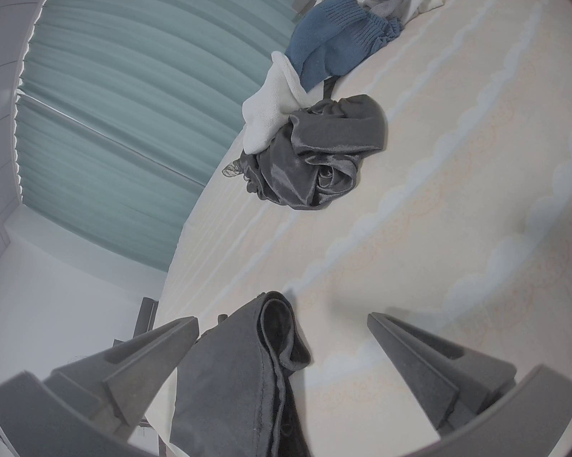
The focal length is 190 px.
(1) Quick one: depth of pixel (165,119)? (in millimetres) Reply in plain English.
Solution: Its depth is about 1167 mm.
(2) How much is the distance from pixel (165,119) to pixel (297,95)? (in millimetres) Reply in plain English.
Solution: roughly 1502 mm
(3) For this image, determine the depth of pixel (382,106). (in millimetres) Reply in plain English.
Solution: About 164 mm.
(4) Please report the distance between the lens and pixel (161,318). (in millimetres) Reply in plain English.
Solution: 745 mm from the camera.
(5) I wonder if pixel (266,62) is further away from the camera than pixel (214,118).
Solution: no
